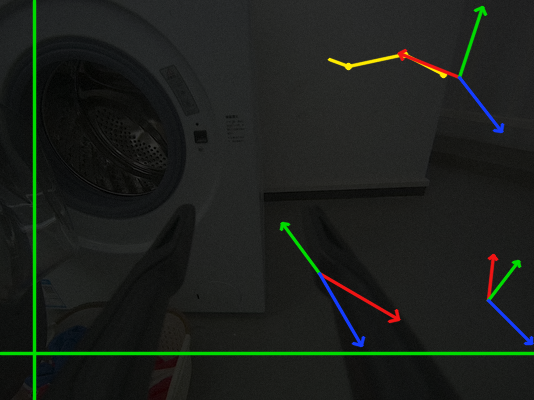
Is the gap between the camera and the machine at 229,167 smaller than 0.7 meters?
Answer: yes
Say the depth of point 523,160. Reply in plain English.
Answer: It's about 1.334 meters away.
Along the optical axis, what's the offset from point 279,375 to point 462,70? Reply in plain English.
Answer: 0.810 meters behind.
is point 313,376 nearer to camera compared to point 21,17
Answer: no
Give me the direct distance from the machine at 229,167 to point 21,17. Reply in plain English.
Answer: Somewhere around 0.394 meters.
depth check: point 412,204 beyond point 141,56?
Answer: yes
